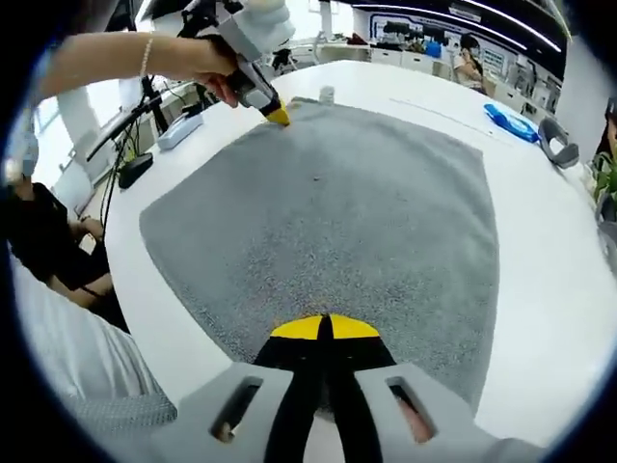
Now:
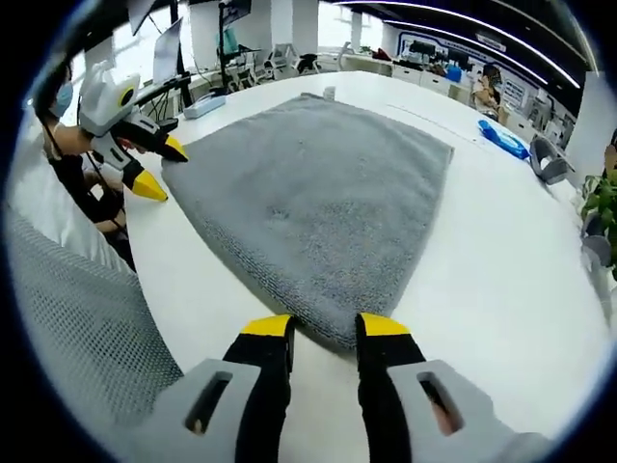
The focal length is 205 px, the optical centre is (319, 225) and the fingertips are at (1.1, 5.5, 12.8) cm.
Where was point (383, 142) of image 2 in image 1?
[413, 161]
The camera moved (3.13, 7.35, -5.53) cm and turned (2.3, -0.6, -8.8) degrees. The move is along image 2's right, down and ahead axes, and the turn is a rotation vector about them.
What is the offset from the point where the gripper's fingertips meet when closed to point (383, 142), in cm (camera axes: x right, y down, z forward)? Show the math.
Same point in image 1: (413, 161)
Lens distortion: too large to triangulate
Depth by eye ≈ 27.4 cm
Right of the camera ≈ 9.4 cm
Down from the camera ≈ -12.2 cm
From the fingertips = (right, down, depth) - fingertips = (9.4, -12.2, 27.4) - (1.1, 5.5, 12.8) = (8.3, -17.7, 14.6) cm
Between the fingers? no
